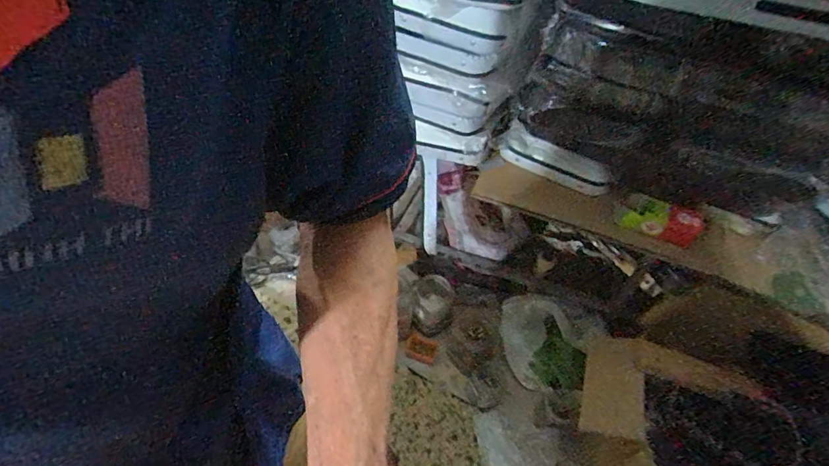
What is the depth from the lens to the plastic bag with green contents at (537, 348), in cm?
143.6
